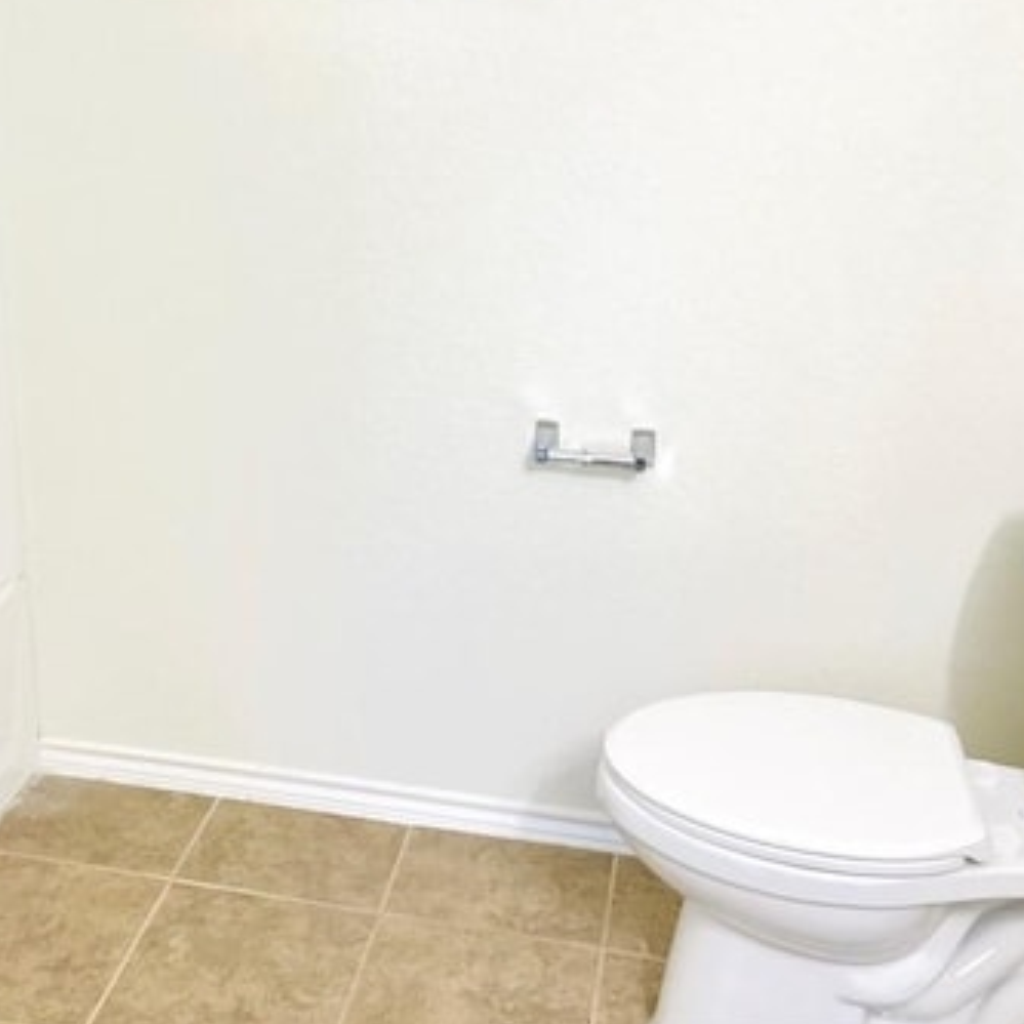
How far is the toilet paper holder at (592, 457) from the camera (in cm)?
203.7
